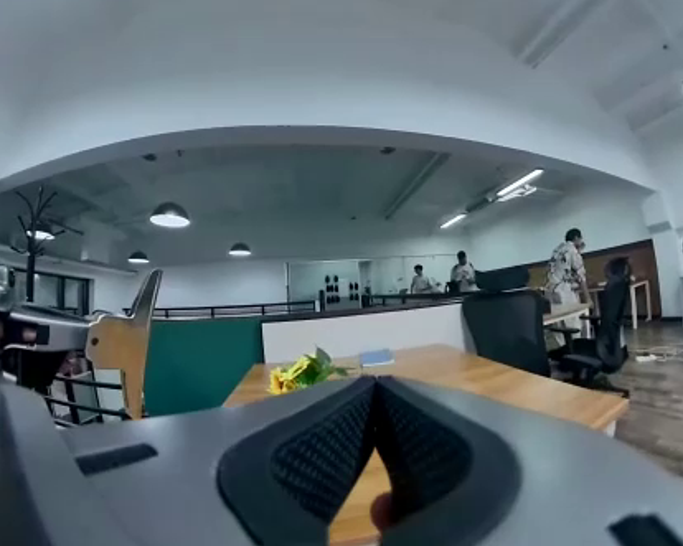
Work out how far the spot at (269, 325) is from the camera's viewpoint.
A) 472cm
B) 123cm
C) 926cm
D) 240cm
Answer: B
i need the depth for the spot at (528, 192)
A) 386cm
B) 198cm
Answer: A
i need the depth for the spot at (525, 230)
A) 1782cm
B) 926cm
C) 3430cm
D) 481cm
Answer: D
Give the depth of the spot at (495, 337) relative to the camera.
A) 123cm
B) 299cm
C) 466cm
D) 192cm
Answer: A
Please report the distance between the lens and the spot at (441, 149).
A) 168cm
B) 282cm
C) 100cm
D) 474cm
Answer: A
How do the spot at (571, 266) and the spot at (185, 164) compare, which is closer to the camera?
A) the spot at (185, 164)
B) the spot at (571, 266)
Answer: B
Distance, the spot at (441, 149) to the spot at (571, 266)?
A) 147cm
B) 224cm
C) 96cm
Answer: B
